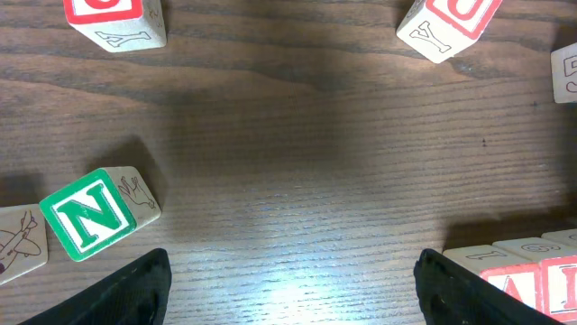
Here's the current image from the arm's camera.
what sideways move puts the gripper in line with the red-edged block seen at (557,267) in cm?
12.7 centimetres to the right.
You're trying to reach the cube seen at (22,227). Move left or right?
Left.
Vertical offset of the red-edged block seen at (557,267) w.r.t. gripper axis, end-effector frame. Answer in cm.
3.2 centimetres down.
